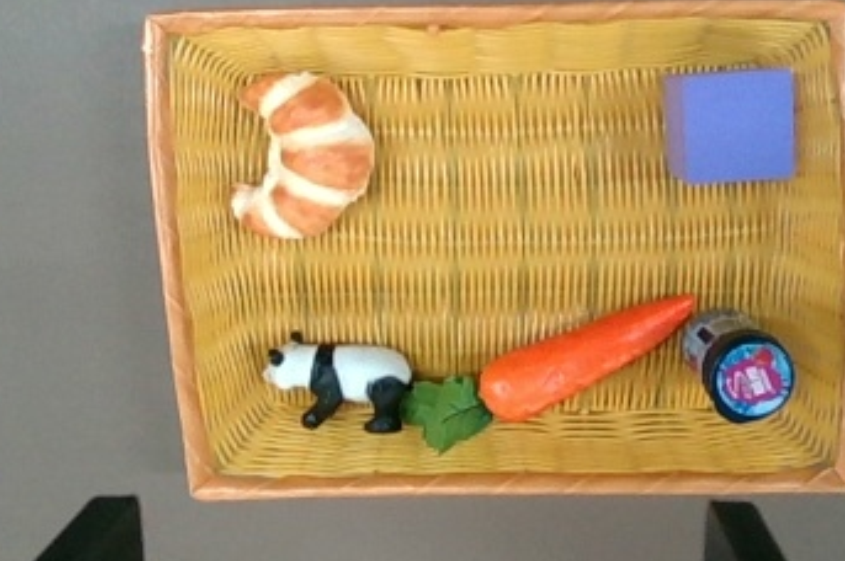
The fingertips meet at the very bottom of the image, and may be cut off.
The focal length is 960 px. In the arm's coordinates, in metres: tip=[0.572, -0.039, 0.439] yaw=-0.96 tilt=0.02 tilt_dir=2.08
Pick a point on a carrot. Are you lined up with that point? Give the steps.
Carrot: pixel (543, 372)
Spot straight below the gripper: (480, 235)
Error right in the picture ≈ 0.037 m
Error up in the picture ≈ -0.081 m
Picture right, in the arm's axes = (cos(yaw), sin(yaw)) = (cos(-0.96), sin(-0.96)) = (0.574, -0.819)
Picture up, in the arm's axes = (-sin(yaw), cos(yaw)) = (0.819, 0.574)
Move = error right × picture right + error up × picture up = 0.037 × (0.574, -0.819) + (-0.081) × (0.819, 0.574) = (-0.045, -0.077) m
Goal = tip + move = (0.572, -0.039) + (-0.045, -0.077) = (0.527, -0.116) m
Distance to move = √((-0.045)² + (-0.077)²) = 0.089 m
Lined up (within 0.02 m)? 0.089 ≥ 0.02, so no
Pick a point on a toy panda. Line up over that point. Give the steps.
Toy panda: pixel (341, 372)
Spot straight below the gripper: (480, 235)
Error right in the picture ≈ -0.087 m
Error up in the picture ≈ -0.081 m
Picture right, in the arm's axes = (cos(yaw), sin(yaw)) = (cos(-0.96), sin(-0.96)) = (0.574, -0.819)
Picture up, in the arm's axes = (-sin(yaw), cos(yaw)) = (0.819, 0.574)
Move = error right × picture right + error up × picture up = -0.087 × (0.574, -0.819) + (-0.081) × (0.819, 0.574) = (-0.116, 0.025) m
Goal = tip + move = (0.572, -0.039) + (-0.116, 0.025) = (0.456, -0.014) m
Distance to move = √((-0.116)² + 0.025²) = 0.119 m
Lined up before moving (within 0.02 m)? 0.119 ≥ 0.02, so no
